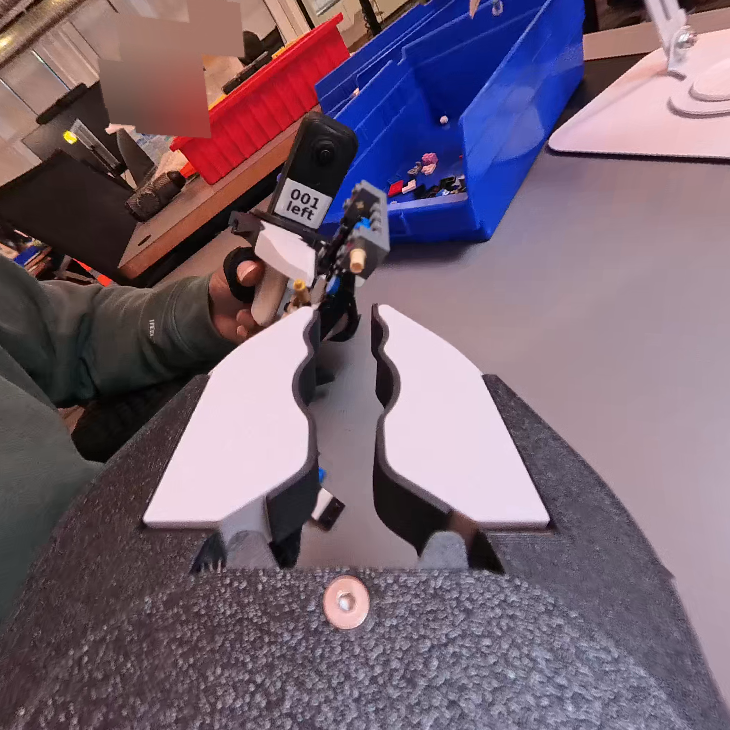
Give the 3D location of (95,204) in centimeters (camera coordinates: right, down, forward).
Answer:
(-83.2, -49.7, 109.1)

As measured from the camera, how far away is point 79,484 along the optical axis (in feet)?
0.935

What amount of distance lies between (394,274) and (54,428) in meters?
0.311

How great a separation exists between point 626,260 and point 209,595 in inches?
10.79

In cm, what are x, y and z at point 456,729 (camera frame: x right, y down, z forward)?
(0.9, 3.8, 4.4)

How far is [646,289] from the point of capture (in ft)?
0.718

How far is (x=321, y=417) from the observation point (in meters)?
0.283

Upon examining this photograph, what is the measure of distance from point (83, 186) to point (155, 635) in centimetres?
147.5

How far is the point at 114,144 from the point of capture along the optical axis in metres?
3.721

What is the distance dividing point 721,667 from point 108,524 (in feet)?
0.588

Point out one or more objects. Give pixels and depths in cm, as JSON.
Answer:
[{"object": "brick assembly", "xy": [347, 254], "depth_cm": 14.0}, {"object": "red bin", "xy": [271, 102], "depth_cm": 71.1}, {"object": "blue plastic bin", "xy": [507, 116], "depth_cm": 28.6}]

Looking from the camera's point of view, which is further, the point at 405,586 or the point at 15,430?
the point at 15,430

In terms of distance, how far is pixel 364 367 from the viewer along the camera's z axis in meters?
0.293

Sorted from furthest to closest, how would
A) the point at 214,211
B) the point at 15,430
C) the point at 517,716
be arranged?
1. the point at 214,211
2. the point at 15,430
3. the point at 517,716

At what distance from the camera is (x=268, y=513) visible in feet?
0.226

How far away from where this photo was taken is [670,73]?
0.320m

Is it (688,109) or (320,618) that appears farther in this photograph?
(688,109)

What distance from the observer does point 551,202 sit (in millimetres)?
303
